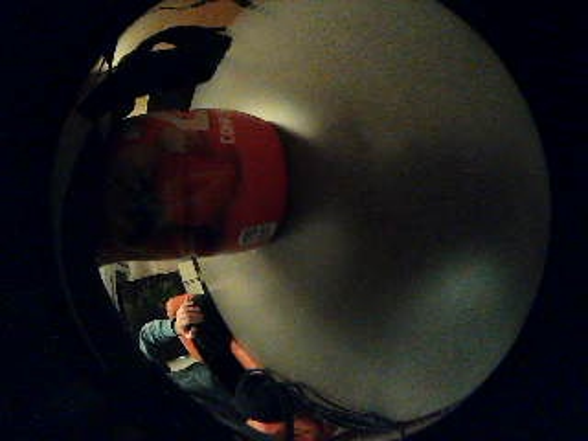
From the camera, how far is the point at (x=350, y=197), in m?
Approx. 0.077 meters

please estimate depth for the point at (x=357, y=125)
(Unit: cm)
Approx. 6.5 centimeters

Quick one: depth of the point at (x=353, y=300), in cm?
Approx. 8.4 centimeters

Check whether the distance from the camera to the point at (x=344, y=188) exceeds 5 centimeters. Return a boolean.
True

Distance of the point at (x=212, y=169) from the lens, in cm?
Approx. 6.9 centimeters

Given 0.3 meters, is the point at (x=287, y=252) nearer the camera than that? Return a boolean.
True

